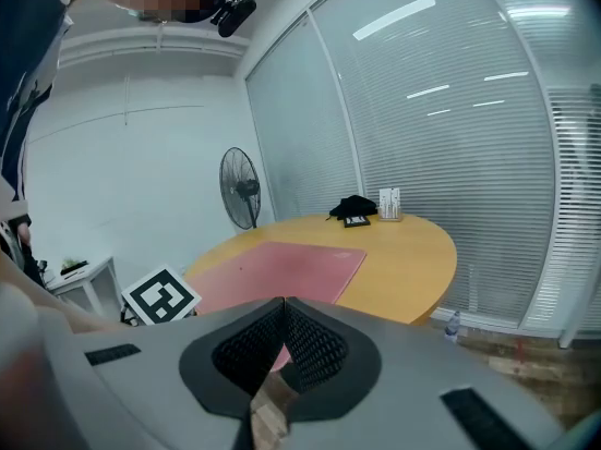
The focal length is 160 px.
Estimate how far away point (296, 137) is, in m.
1.278
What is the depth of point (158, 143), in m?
1.206
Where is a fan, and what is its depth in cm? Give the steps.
Position in the image: (239, 185)
Edges: (220, 188), (260, 188)
Span in the image = 260 − 220 = 40 px
Real span ≈ 37.8 cm
Depth = focal length × real span / span in the image = 160 × 37.8 / 40 = 151.2 cm
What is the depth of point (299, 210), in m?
1.493
